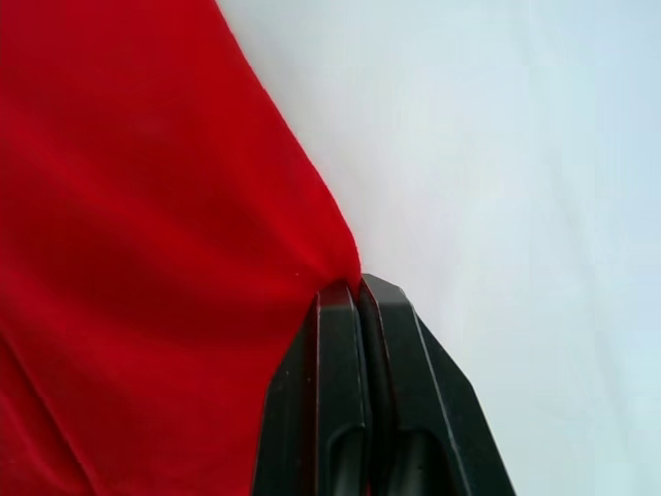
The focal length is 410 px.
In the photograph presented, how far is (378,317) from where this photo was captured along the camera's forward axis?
0.070 m

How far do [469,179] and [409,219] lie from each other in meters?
0.032

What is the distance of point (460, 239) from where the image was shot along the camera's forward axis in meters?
0.143

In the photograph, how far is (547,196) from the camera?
6.16 inches

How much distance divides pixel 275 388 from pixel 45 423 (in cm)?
9.8

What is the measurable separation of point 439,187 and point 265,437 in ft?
0.356

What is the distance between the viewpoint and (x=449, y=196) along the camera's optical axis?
144 millimetres

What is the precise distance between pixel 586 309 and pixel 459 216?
0.065m

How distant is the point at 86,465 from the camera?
0.116 meters

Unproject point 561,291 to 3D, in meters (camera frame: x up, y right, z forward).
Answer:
(-0.018, 0.087, 0.153)

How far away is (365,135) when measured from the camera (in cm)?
13.2

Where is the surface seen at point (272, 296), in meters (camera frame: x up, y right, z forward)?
(-0.013, -0.015, 0.102)

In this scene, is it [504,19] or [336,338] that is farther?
[504,19]

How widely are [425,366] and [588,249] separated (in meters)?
0.131

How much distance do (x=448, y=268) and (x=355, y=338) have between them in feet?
0.263

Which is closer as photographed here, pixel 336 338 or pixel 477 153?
pixel 336 338

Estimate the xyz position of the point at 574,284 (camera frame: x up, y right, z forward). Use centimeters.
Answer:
(-1.5, 9.4, 15.6)

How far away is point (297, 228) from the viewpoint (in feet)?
0.340

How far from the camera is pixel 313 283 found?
10.3cm

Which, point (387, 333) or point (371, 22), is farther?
point (371, 22)

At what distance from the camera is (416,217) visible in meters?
0.136
